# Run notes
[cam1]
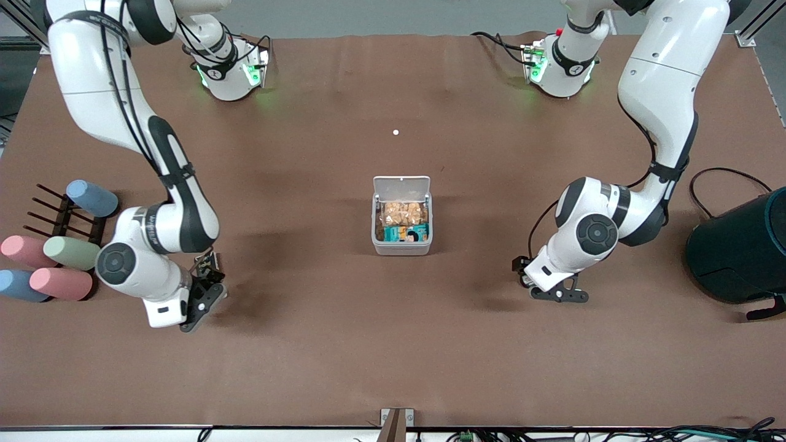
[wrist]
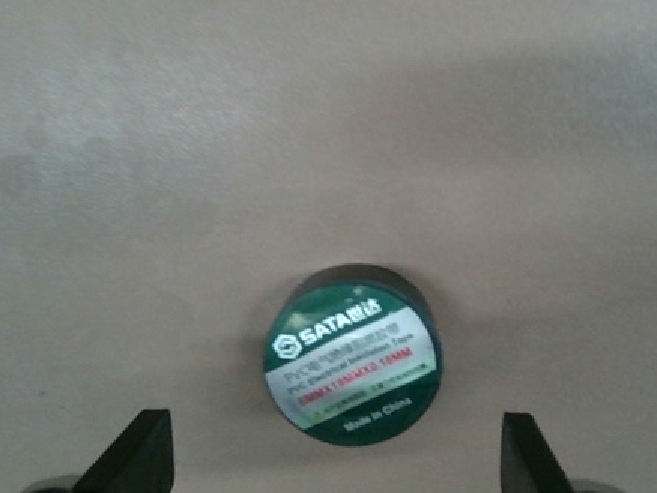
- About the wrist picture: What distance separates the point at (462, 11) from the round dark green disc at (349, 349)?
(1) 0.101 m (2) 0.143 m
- (1)
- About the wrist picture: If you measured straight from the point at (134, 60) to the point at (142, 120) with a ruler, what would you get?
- 0.018 m.
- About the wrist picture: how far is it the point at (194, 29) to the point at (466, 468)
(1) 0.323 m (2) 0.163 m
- (2)
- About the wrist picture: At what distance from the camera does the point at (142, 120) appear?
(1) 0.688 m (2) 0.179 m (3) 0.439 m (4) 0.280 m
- (2)
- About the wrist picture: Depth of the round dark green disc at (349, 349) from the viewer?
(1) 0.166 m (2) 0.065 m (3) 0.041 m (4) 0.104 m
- (1)
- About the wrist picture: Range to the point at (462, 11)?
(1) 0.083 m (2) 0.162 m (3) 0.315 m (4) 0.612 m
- (2)
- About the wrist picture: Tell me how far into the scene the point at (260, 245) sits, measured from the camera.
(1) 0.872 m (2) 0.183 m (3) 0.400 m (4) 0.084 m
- (2)
